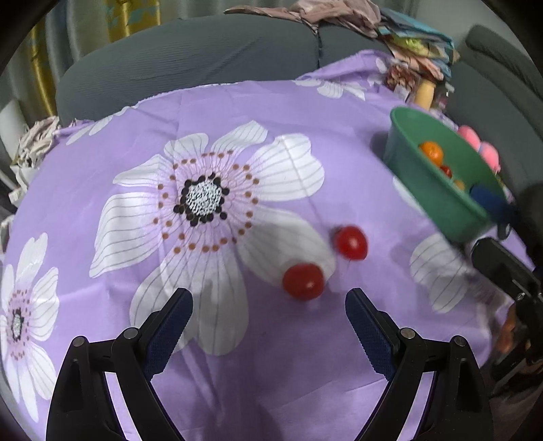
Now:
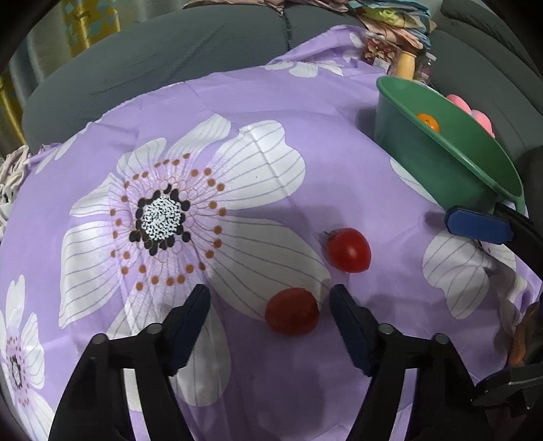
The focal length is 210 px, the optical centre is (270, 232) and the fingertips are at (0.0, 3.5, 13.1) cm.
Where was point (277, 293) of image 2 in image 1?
[293, 266]
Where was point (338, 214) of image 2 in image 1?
[346, 214]
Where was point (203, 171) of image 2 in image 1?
[242, 167]
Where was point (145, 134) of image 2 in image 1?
[185, 127]
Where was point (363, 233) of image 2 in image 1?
[364, 231]
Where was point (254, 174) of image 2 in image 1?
[283, 175]
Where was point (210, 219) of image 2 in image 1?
[244, 205]
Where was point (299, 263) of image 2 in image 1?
[311, 247]
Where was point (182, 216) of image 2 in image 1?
[222, 199]
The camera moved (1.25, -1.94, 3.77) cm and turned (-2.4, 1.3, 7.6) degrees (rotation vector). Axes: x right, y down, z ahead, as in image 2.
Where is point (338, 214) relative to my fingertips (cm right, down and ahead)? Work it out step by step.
In image 1: (346, 214)
Lens distortion: too large to triangulate
Depth by eye ≈ 14.9 cm
Right of the camera ≈ 5.0 cm
Down from the camera ≈ -1.4 cm
Offset = (right, down, depth) - fingertips = (5.0, -1.4, 14.9) - (0.0, 3.5, 13.1) = (5.0, -4.9, 1.8) cm
Between the fingers? no
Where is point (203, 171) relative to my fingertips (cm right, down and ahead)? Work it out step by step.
In image 1: (242, 167)
Lens distortion: too large to triangulate
Depth by eye ≈ 15.2 cm
Right of the camera ≈ -5.2 cm
Down from the camera ≈ -4.7 cm
Offset = (right, down, depth) - fingertips = (-5.2, -4.7, 15.2) - (0.0, 3.5, 13.1) = (-5.2, -8.2, 2.1) cm
Between the fingers? no
